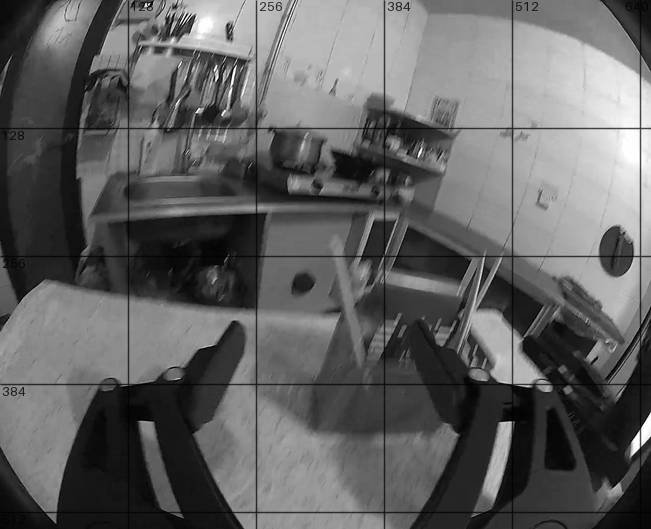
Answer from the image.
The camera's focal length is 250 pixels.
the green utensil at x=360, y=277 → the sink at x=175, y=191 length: 87 centimeters
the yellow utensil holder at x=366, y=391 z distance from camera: 18 centimeters
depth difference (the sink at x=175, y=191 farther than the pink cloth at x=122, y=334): 55 centimeters
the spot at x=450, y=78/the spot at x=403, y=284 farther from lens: the spot at x=450, y=78
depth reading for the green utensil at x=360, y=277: 21 centimeters
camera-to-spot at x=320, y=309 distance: 150 centimeters
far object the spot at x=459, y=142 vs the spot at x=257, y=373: the spot at x=459, y=142
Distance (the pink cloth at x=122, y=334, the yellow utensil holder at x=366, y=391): 31 centimeters
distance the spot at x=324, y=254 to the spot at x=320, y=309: 39 centimeters
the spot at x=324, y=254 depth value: 129 centimeters
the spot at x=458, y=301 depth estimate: 24 centimeters
